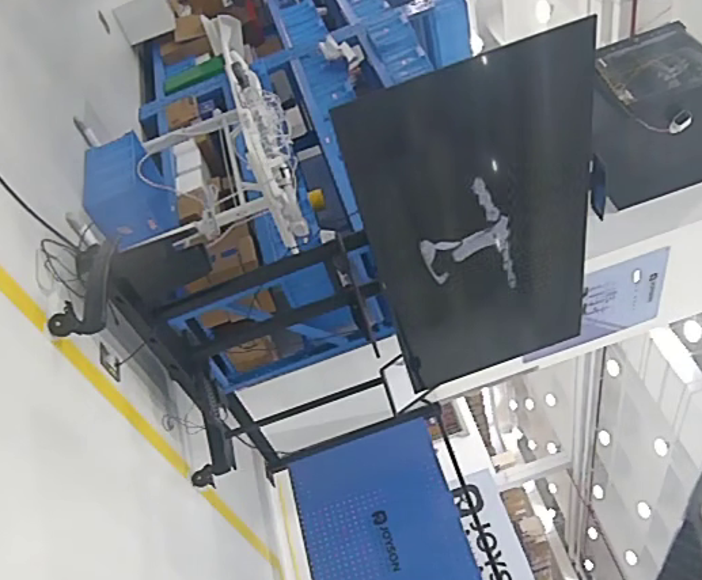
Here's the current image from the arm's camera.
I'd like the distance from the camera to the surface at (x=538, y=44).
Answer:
198.2 centimetres.
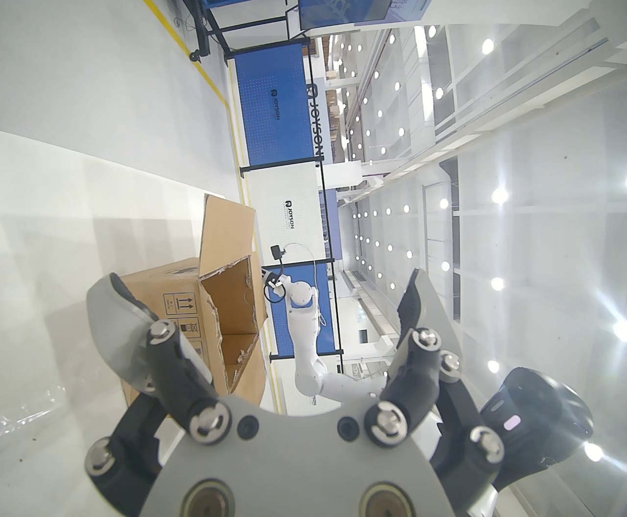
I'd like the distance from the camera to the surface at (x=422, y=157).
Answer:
444.3 centimetres.
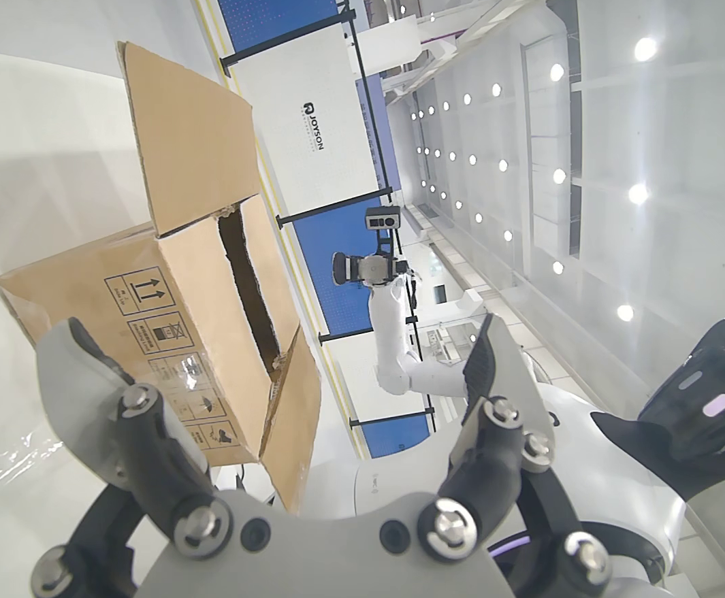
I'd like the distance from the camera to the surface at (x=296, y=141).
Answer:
287.2 centimetres.
